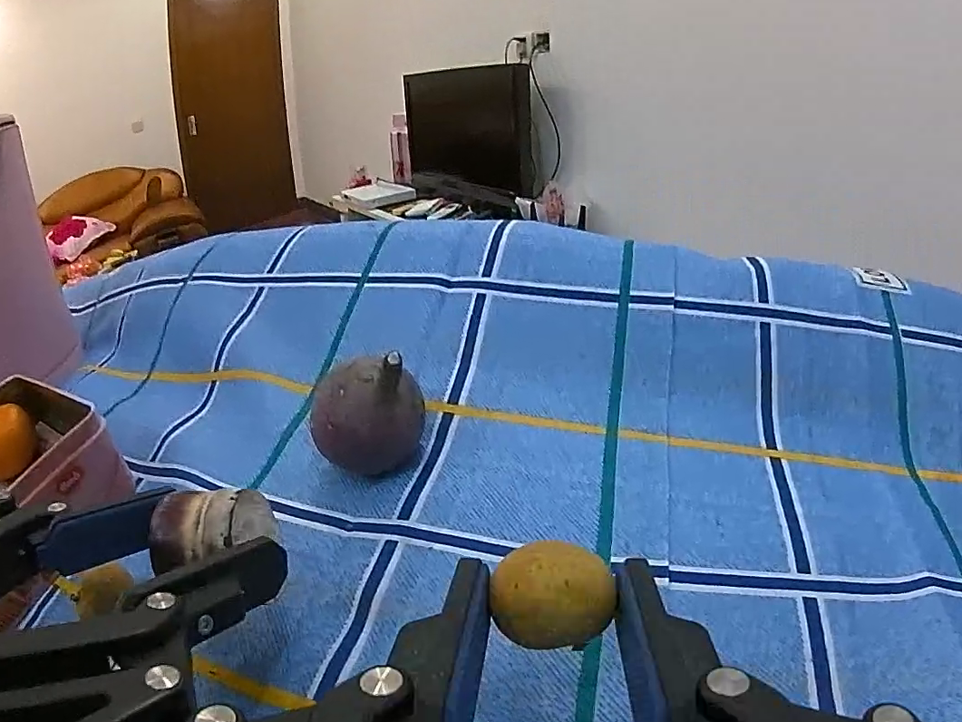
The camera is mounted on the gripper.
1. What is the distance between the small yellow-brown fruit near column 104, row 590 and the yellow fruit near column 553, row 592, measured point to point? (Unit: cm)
17 cm.
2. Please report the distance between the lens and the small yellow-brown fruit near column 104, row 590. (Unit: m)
0.15 m.
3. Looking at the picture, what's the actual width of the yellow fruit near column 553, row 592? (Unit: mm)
26 mm.
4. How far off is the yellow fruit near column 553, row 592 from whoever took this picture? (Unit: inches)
4 in.
